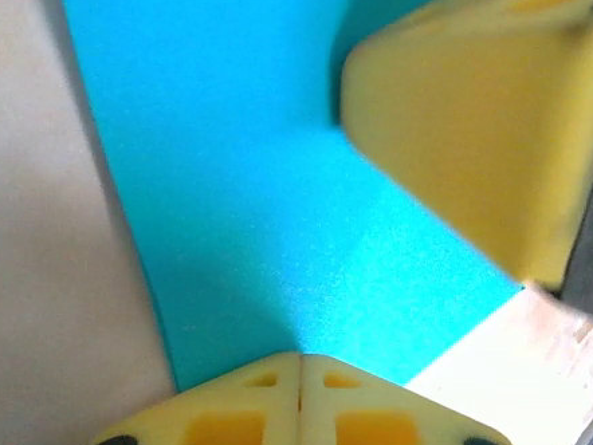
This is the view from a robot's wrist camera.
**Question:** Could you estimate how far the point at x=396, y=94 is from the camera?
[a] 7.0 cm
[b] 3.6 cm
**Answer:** [a]

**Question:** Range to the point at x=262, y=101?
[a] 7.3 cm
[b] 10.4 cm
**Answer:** [a]

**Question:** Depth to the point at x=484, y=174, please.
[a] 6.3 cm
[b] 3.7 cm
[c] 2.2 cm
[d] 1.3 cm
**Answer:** [a]

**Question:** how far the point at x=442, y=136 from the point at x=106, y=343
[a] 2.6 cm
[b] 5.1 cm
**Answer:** [b]

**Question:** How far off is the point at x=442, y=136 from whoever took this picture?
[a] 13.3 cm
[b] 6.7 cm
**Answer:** [b]

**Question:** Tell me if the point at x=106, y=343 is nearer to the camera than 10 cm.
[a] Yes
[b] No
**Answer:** [a]

